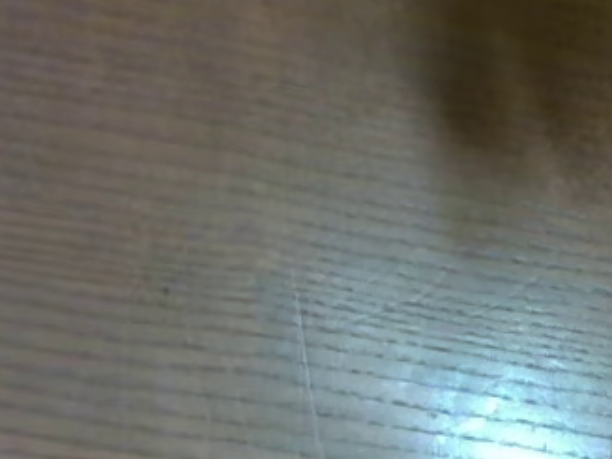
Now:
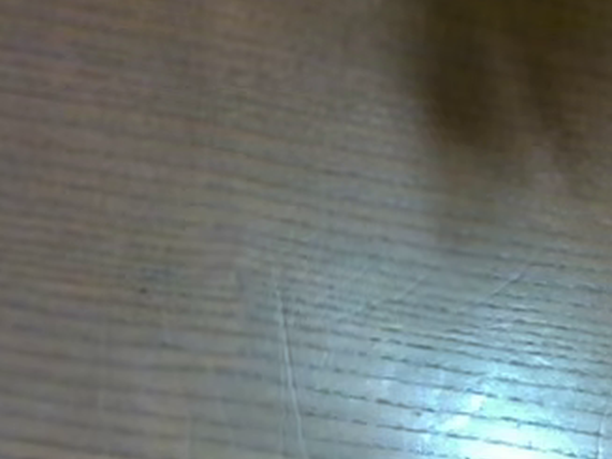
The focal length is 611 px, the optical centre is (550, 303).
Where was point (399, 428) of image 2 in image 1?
[415, 429]
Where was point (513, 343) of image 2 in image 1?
[529, 346]
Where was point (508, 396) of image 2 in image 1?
[523, 398]
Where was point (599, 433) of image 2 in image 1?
out of view
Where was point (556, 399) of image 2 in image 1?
[571, 403]
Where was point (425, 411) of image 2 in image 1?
[441, 413]
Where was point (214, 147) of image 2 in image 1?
[236, 150]
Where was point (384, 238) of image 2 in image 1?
[402, 241]
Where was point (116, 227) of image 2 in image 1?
[141, 229]
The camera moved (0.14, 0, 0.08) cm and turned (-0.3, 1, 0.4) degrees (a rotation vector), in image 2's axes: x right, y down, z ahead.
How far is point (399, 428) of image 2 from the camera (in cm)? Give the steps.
Match in image 1: (415, 429)
Lens distortion: small
With the camera's turn undone = (415, 429) rotated by (0.3, -1, -0.4) degrees = (405, 427)
Disparity in x = 405 - 399 = 6 px, too small to triangulate
Estimated depth ≈ 16.9 cm
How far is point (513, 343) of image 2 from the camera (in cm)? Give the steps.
Match in image 1: (529, 346)
Lens distortion: small
With the camera's turn undone = (529, 346) rotated by (0.3, -1, -0.4) degrees = (519, 343)
Disparity in x = 519 - 513 = 6 px, too small to triangulate
Estimated depth ≈ 16.4 cm
